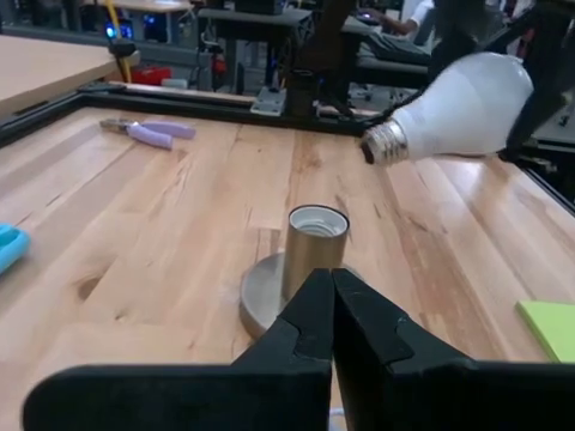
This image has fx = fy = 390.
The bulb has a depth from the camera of 21.6cm.
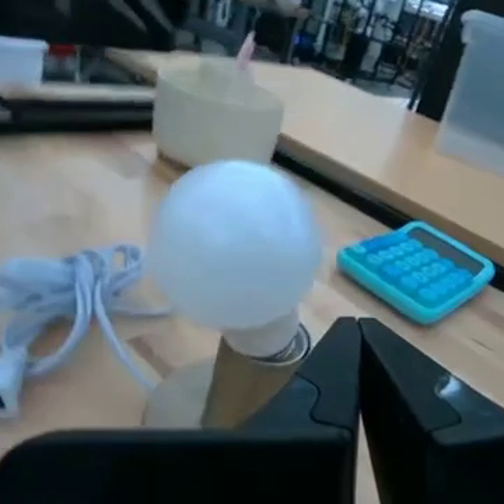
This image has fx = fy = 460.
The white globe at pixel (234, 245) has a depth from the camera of 14.4cm.
